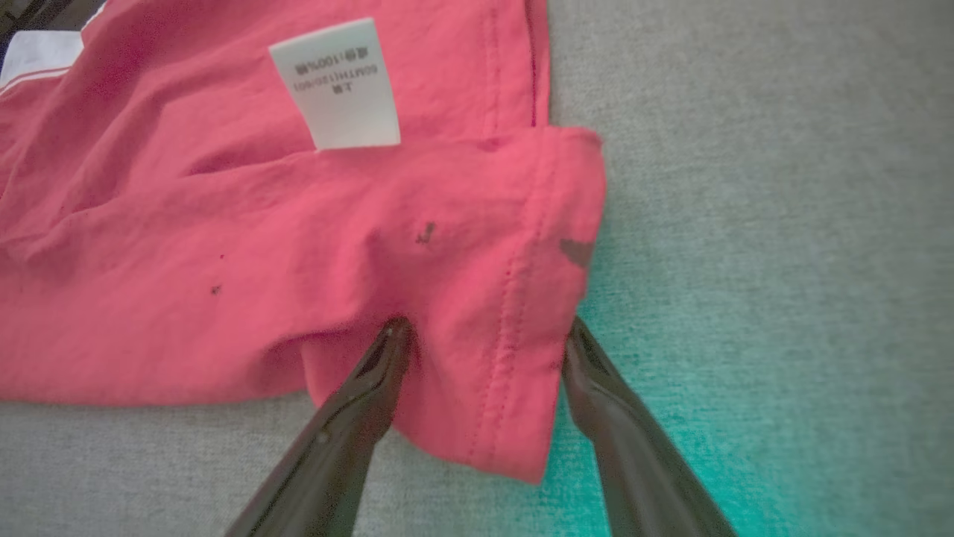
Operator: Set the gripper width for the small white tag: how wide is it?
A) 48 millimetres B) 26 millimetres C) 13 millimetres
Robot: B
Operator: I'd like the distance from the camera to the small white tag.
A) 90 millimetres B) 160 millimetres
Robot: A
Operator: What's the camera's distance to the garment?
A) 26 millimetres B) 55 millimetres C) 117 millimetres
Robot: C
